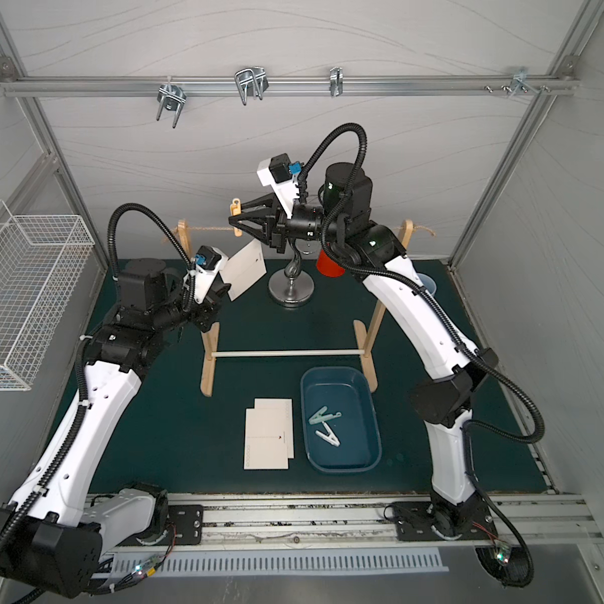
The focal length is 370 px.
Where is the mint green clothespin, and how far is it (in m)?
(317, 418), 0.879 m
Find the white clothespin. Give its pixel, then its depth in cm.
(330, 437), 85.6 cm
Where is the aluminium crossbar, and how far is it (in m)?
(523, 84), 0.786 m
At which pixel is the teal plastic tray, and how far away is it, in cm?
(345, 390), 94.1 cm
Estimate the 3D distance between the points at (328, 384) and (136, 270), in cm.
61.4
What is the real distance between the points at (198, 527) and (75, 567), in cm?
39.4
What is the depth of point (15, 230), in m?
0.774
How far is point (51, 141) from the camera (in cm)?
91.3
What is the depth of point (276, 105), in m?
0.852
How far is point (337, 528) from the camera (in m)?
0.751
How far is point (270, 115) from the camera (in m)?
0.884
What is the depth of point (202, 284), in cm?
61.3
